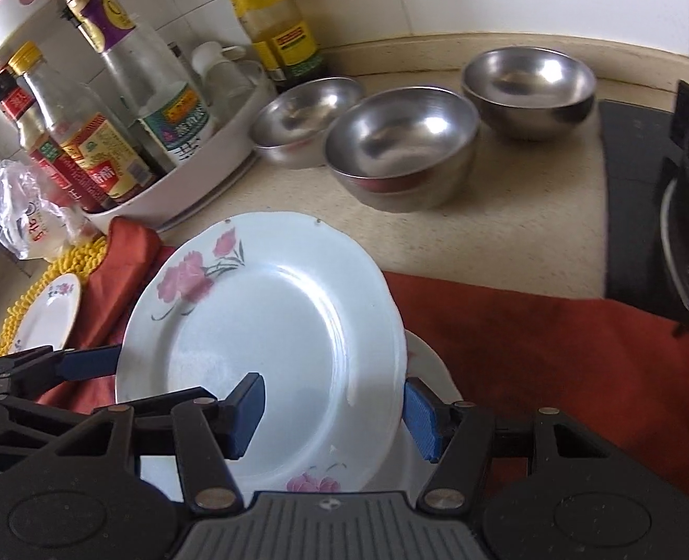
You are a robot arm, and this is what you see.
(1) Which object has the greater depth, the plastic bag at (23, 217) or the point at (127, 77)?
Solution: The plastic bag at (23, 217).
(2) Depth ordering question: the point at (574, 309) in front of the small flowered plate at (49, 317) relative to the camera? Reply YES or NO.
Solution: YES
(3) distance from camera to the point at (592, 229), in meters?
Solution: It's 0.227m away.
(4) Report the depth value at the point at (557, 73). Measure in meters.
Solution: 0.273m.
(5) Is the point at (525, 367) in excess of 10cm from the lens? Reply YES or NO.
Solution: YES
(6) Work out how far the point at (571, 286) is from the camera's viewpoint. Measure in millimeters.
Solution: Close to 212mm.
